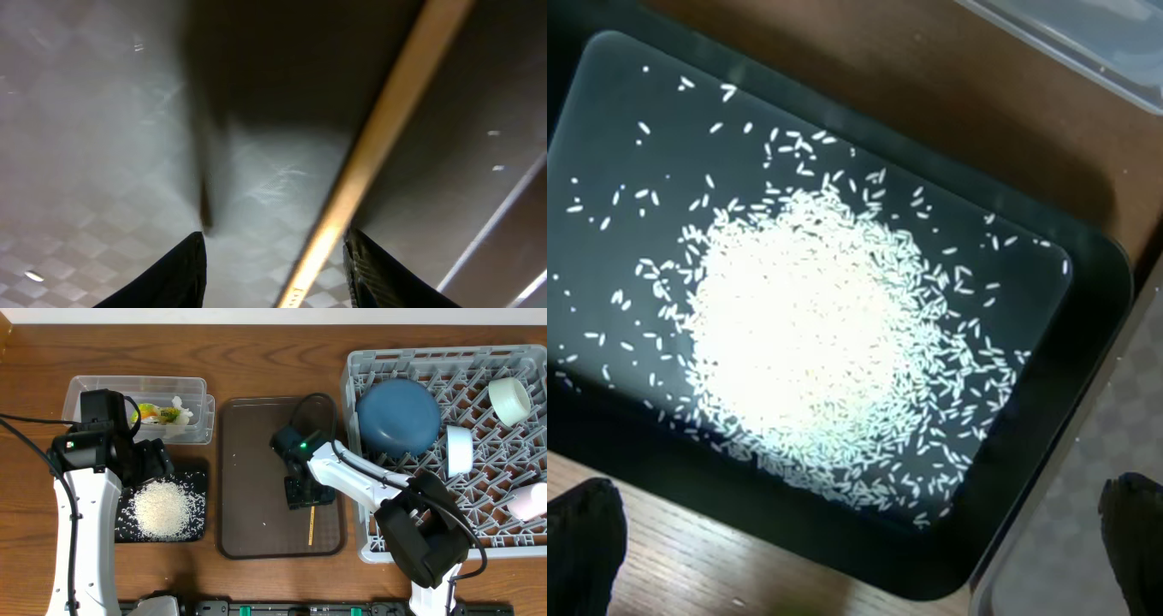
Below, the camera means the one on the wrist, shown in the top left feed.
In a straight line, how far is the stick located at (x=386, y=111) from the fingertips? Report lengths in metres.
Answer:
about 0.059 metres
